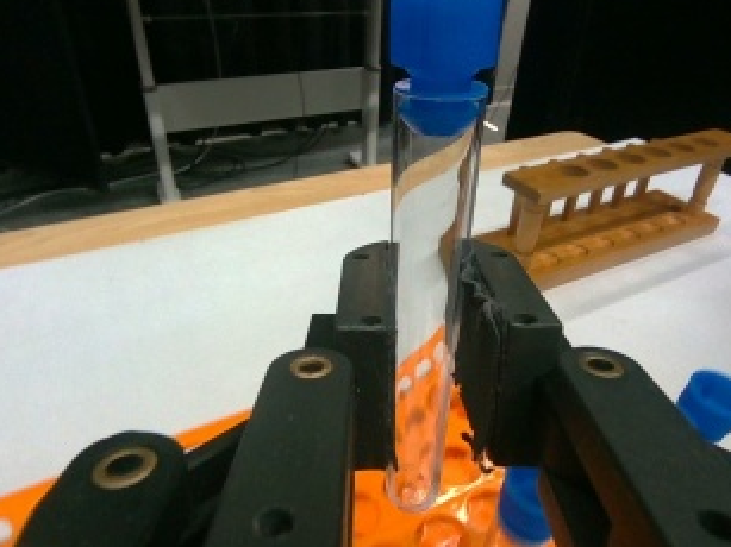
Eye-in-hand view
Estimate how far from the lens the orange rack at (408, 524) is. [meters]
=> 0.178 meters
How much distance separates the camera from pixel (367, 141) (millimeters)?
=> 1948 millimeters
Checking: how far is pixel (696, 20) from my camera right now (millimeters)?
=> 1054 millimeters
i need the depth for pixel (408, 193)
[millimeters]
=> 71 millimeters
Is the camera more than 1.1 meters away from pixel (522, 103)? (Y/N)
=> Y
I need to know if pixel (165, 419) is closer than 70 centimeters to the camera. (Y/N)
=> Y
